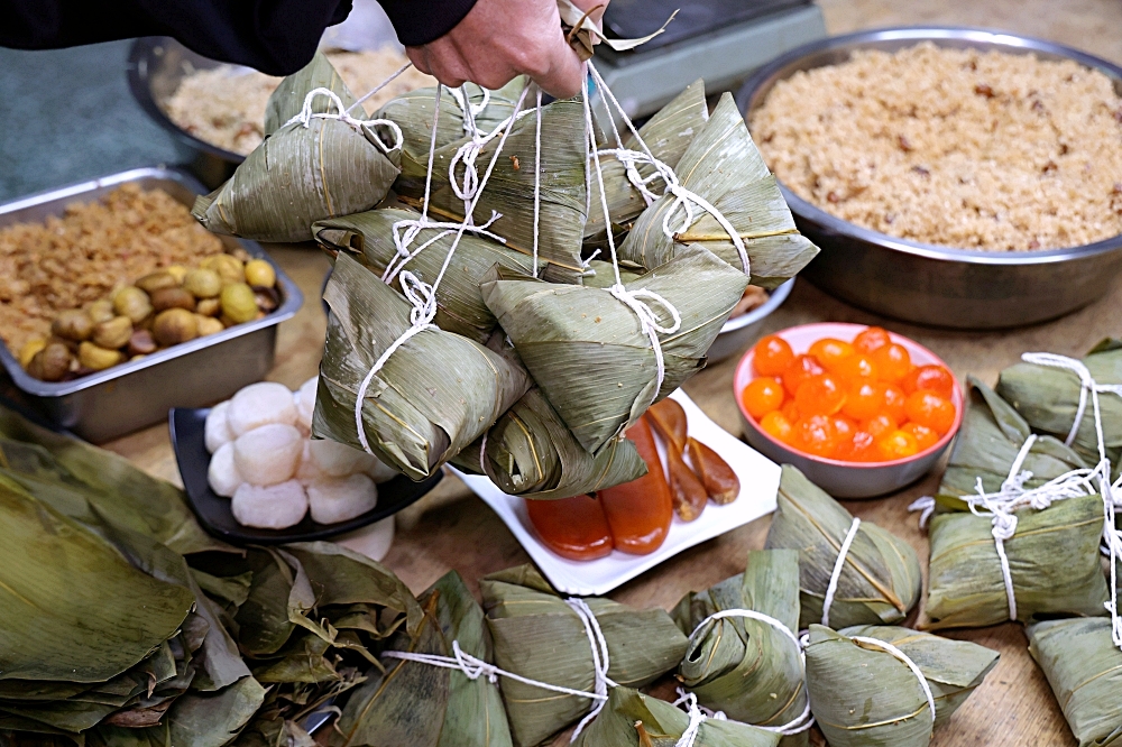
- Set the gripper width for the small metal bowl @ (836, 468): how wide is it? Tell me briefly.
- The true width of the small metal bowl @ (836, 468) is 127mm.
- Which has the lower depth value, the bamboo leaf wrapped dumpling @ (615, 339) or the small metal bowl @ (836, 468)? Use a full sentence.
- When the bamboo leaf wrapped dumpling @ (615, 339) and the small metal bowl @ (836, 468) are compared by distance to the camera, the closer is the bamboo leaf wrapped dumpling.
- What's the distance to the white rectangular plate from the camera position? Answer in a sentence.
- The distance between the camera and the white rectangular plate comes out to 805mm.
